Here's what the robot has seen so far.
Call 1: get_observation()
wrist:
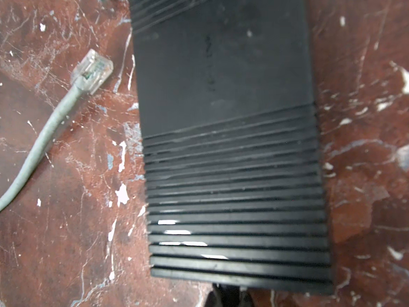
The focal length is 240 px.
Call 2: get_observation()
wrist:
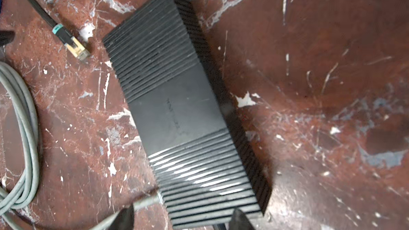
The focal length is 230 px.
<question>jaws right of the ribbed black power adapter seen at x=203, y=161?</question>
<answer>no</answer>
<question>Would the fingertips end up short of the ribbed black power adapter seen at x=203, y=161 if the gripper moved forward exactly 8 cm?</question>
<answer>no</answer>
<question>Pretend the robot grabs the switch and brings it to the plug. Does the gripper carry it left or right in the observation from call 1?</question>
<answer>left</answer>
